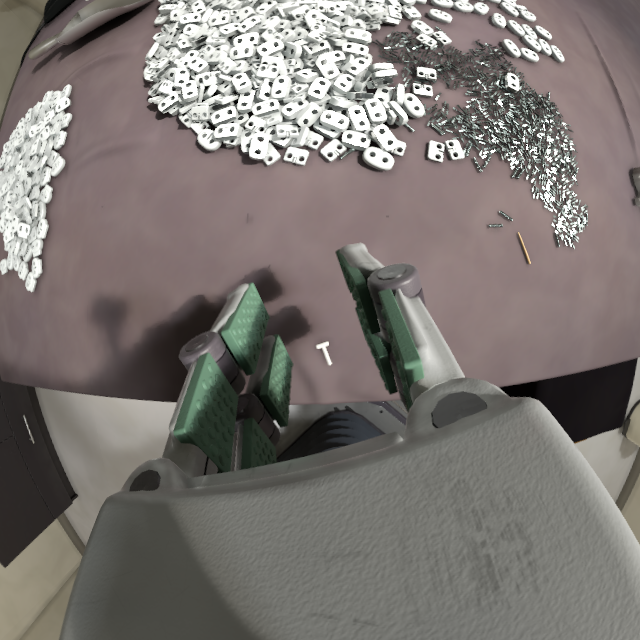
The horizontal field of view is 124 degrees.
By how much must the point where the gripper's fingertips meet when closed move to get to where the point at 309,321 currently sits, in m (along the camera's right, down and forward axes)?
(-0.005, -0.003, 0.076)

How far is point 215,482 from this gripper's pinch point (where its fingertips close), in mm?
89

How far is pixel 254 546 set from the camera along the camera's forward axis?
0.027 m

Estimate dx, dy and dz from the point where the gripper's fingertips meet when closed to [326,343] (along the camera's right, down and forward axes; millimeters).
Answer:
(7, 12, 74)

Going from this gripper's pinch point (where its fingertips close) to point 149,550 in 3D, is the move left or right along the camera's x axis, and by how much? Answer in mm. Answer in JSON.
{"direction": "left", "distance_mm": 22}

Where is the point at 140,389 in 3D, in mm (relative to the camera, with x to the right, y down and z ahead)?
(-159, 62, 224)

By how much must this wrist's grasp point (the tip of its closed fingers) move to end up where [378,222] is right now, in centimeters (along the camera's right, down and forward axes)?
(4.3, -7.0, 6.3)

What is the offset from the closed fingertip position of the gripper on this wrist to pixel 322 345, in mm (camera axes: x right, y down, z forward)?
(4, 14, 74)

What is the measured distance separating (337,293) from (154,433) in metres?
1.259

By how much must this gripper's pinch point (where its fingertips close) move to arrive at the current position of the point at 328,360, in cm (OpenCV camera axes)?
(0.9, 2.4, 7.6)

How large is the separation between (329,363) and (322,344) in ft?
0.048

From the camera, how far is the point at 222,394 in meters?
0.082

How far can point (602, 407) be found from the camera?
447mm

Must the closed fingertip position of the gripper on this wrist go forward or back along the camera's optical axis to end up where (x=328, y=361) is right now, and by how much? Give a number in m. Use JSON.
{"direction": "forward", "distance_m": 0.077}

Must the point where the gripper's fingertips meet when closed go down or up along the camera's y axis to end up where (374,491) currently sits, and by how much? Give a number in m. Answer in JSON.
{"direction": "down", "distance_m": 0.016}

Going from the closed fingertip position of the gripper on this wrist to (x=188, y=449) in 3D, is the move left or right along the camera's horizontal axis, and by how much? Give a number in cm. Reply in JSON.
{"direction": "left", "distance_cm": 2.7}

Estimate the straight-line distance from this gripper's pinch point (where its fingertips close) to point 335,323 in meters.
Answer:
0.076

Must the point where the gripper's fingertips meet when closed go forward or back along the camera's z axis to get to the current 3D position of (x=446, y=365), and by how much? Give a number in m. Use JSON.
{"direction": "back", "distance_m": 0.076}

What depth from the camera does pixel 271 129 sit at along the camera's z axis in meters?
0.179
